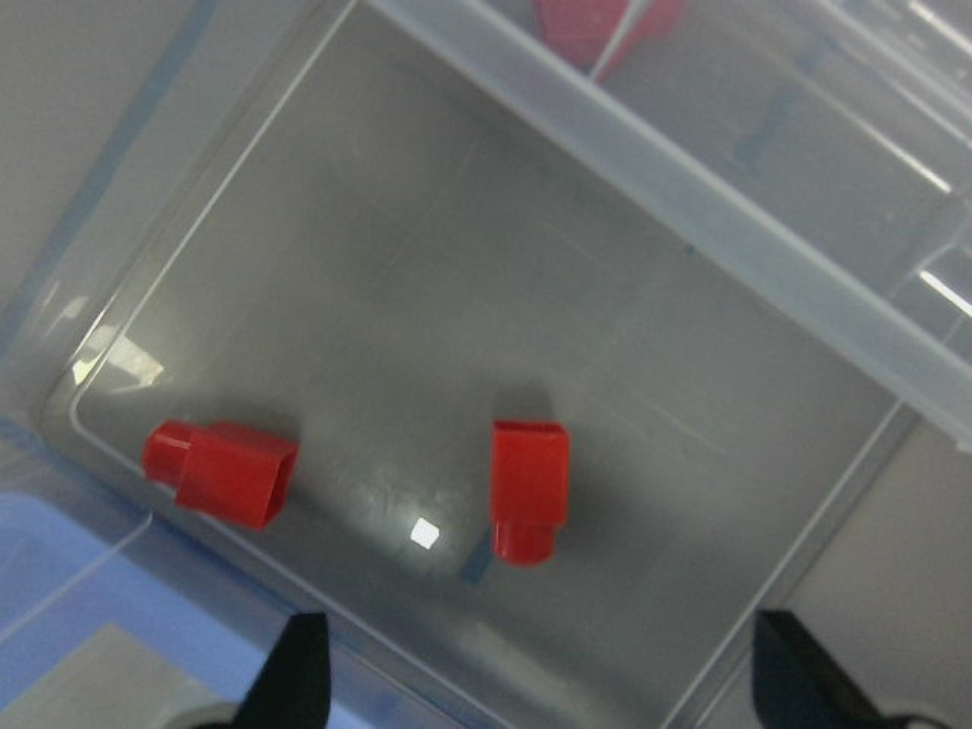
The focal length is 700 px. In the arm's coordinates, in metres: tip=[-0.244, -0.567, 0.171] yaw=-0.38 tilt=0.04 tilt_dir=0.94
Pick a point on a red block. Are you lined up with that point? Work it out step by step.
Red block: at (532, 451)
Spot straight below the gripper: (517, 486)
Offset right in the picture ≈ 0.007 m
Offset up in the picture ≈ 0.013 m
Picture right, in the arm's axes = (cos(yaw), sin(yaw)) = (cos(-0.38), sin(-0.38)) = (0.929, -0.371)
Picture up, in the arm's axes = (-sin(yaw), cos(yaw)) = (0.371, 0.929)
Move = offset right × picture right + offset up × picture up = 0.007 × (0.929, -0.371) + 0.013 × (0.371, 0.929) = (0.011, 0.009) m
Target = tip + move = (-0.244, -0.567) + (0.011, 0.009) = (-0.233, -0.558) m
Length of the move = √(0.011² + 0.009²) = 0.014 m
Lined up (within 0.02 m)? 0.014 < 0.02, so yes
